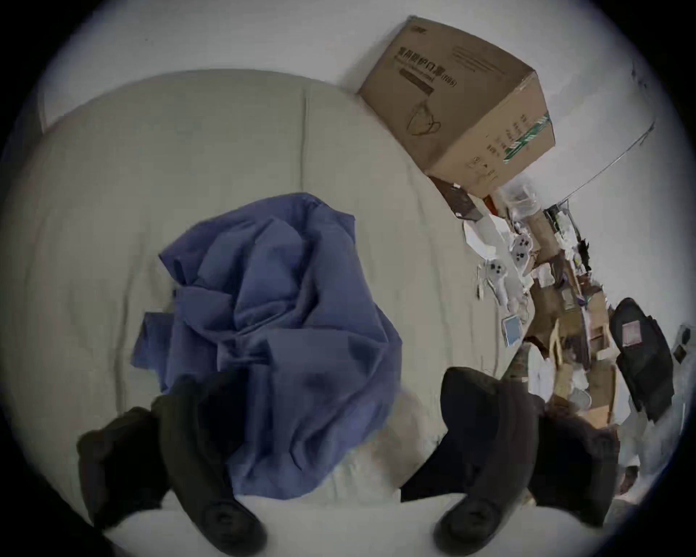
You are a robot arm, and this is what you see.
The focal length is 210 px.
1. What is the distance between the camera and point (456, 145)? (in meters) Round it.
0.45 meters
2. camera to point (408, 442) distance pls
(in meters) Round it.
0.21 meters
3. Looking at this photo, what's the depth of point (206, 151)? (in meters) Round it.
0.23 meters
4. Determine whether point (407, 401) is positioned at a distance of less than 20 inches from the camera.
yep
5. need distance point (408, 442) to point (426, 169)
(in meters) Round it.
0.66 meters
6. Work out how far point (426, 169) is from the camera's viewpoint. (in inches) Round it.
21 inches
